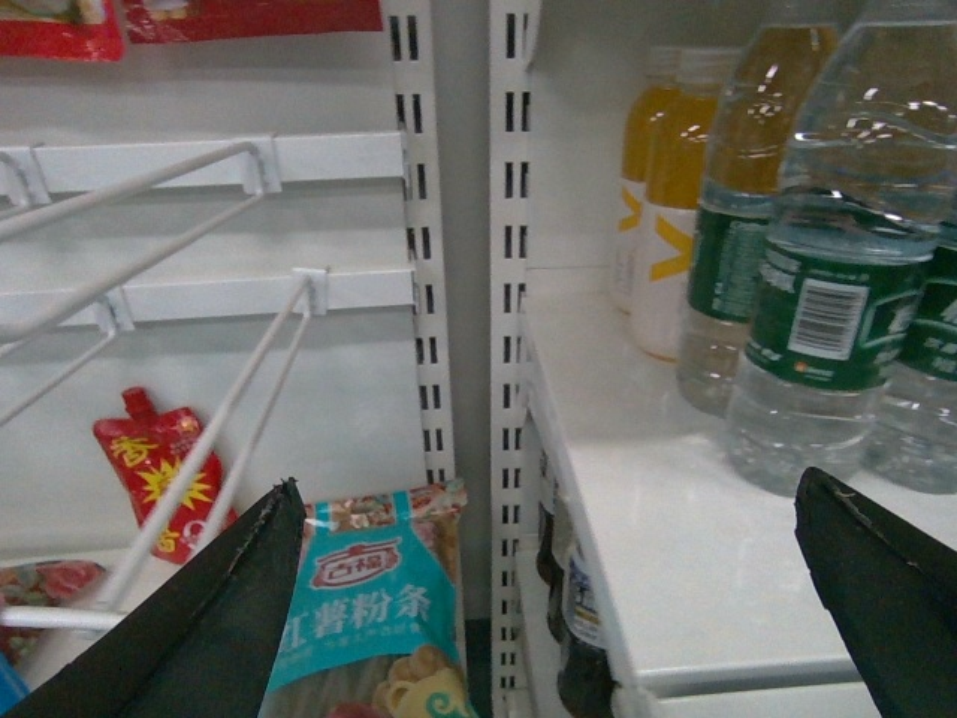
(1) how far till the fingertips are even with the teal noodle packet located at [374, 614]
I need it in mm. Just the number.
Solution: 224
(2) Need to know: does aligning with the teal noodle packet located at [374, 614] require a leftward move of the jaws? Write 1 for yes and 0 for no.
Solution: 1
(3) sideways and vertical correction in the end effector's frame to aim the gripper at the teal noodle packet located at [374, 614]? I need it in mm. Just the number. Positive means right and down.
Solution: [-97, 316]
